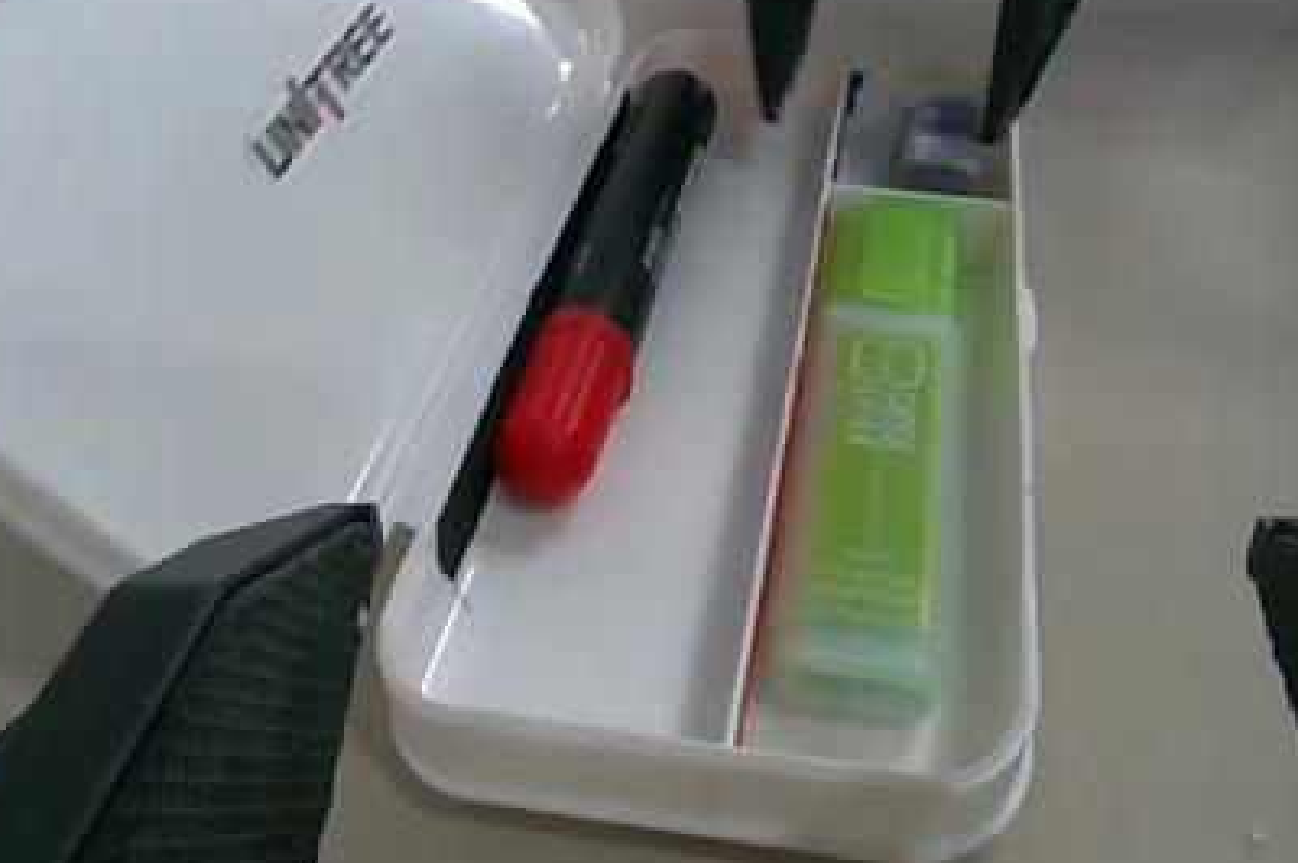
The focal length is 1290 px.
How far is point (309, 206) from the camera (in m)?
0.199
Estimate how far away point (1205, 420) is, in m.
0.220
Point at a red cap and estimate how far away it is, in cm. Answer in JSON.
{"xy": [579, 374], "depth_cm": 20.8}
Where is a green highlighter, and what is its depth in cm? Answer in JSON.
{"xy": [858, 592], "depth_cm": 17.9}
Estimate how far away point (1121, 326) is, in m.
0.240
